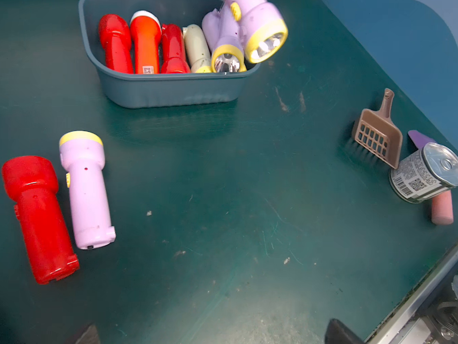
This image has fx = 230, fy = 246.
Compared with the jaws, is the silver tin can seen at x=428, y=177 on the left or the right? Right
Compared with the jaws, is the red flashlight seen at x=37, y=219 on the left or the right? Left
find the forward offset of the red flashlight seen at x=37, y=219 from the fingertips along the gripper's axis 12 cm
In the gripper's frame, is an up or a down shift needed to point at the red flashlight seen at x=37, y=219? Down
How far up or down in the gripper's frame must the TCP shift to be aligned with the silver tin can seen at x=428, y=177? 5 cm down
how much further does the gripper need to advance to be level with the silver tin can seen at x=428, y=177 25 cm
